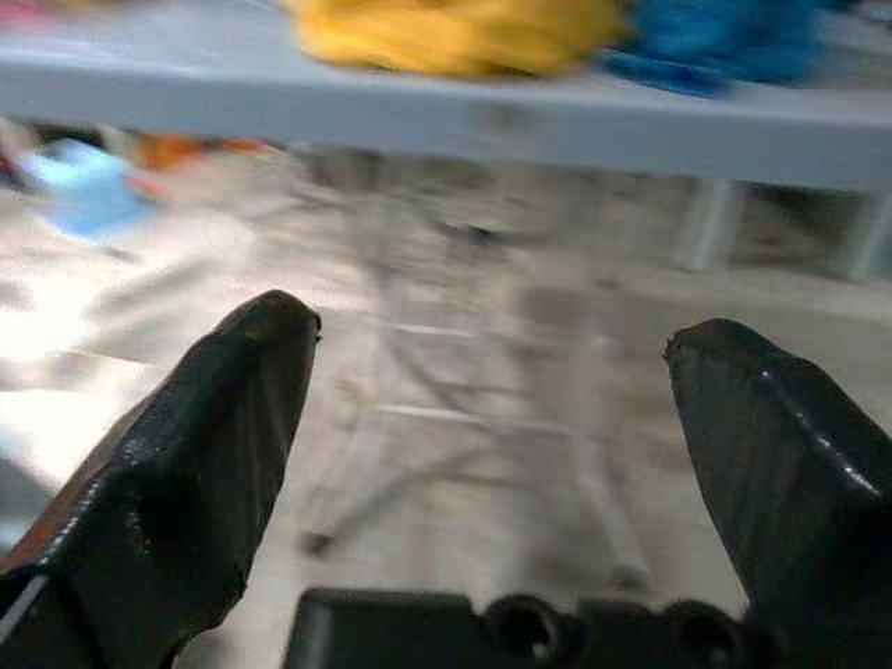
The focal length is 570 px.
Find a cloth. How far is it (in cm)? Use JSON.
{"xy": [468, 38], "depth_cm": 36.5}
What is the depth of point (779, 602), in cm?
6.9
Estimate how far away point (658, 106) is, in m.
0.350
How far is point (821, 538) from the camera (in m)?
0.063
